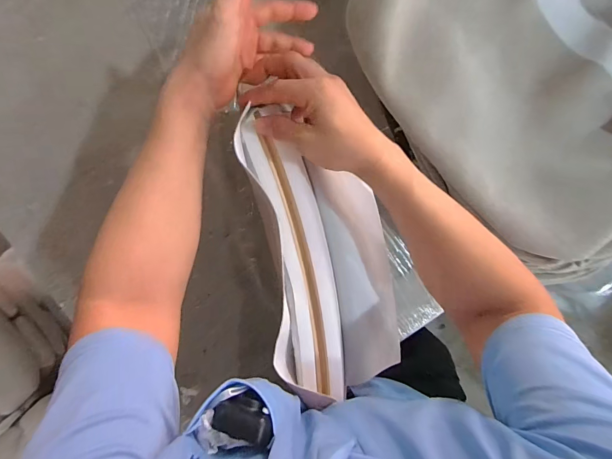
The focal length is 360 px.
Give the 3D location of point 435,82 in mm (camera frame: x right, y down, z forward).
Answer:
(164, -187, 460)

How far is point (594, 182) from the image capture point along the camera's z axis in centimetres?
44.5

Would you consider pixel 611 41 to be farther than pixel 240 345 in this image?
No

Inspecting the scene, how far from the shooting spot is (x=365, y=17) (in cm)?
44.9

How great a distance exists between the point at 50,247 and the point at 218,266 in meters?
0.309

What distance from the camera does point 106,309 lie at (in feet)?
1.055

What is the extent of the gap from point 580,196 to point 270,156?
38.4 centimetres

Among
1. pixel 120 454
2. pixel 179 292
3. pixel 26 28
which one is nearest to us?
pixel 120 454

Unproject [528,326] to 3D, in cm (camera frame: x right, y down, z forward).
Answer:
(19.8, 8.6, 32.2)

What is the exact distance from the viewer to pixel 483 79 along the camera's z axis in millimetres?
466

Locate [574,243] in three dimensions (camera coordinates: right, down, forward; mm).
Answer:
(338, 18, 456)

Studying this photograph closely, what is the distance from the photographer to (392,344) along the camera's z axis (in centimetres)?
49.3

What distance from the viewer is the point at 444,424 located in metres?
0.297

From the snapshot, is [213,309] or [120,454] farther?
[213,309]

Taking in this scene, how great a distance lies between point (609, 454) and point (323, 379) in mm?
277

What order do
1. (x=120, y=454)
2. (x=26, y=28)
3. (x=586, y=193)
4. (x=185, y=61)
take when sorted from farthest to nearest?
(x=26, y=28) → (x=586, y=193) → (x=185, y=61) → (x=120, y=454)

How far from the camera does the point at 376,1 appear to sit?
436 mm

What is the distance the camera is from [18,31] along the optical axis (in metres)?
0.606

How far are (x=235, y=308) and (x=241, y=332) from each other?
45 mm

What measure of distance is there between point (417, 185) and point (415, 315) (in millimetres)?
349

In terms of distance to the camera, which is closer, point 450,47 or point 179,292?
point 179,292

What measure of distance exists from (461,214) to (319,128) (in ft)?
0.564

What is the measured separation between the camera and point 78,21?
0.599m
